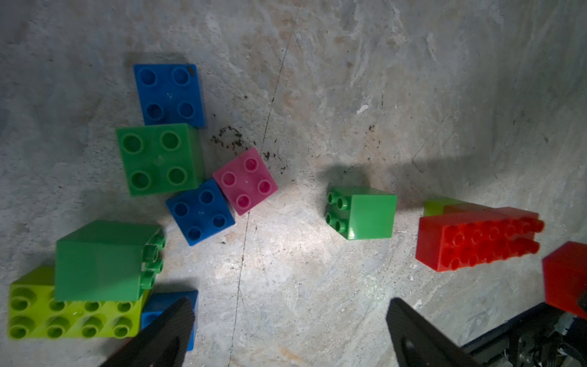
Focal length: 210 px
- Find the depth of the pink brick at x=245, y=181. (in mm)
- 137 millimeters
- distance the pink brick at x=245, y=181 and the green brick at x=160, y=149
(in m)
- 0.052 meters
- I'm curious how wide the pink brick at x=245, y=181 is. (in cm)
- 3.2 centimeters
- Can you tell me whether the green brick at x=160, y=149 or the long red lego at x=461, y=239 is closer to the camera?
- the green brick
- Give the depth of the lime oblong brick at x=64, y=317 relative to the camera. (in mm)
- 121 millimeters
